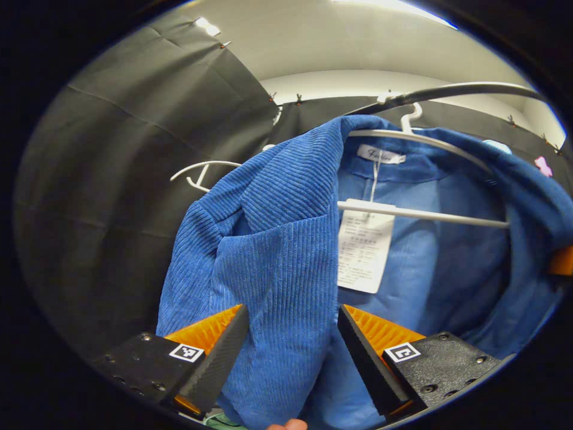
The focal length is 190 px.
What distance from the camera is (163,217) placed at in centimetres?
55.0

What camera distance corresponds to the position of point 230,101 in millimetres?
708

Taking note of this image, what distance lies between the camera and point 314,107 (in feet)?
3.035

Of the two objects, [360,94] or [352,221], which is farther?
[360,94]

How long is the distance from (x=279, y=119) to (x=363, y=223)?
1090mm

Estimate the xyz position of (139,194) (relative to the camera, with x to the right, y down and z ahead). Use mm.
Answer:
(-461, -72, 462)

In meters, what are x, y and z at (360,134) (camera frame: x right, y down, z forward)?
(0.078, -0.099, 0.178)

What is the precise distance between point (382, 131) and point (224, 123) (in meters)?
0.751

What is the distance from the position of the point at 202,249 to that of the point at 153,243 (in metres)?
0.507

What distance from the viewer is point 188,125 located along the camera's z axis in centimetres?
56.7

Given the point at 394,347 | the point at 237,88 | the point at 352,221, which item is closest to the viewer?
the point at 394,347

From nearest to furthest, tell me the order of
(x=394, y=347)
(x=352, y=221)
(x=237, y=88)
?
(x=394, y=347)
(x=352, y=221)
(x=237, y=88)

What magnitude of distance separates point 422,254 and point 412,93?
226 millimetres

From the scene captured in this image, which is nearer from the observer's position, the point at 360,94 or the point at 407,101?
the point at 407,101

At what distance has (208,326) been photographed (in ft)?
0.324

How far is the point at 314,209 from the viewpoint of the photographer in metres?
0.141

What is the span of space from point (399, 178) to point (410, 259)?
3.59 inches

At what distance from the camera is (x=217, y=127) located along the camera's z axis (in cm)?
68.8

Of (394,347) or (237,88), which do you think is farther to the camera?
(237,88)

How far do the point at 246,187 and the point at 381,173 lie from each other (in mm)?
138

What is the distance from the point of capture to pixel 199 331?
0.299ft

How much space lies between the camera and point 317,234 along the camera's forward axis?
0.133 meters

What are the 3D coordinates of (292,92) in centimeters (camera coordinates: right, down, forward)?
(4.0, -146.8, 163.3)
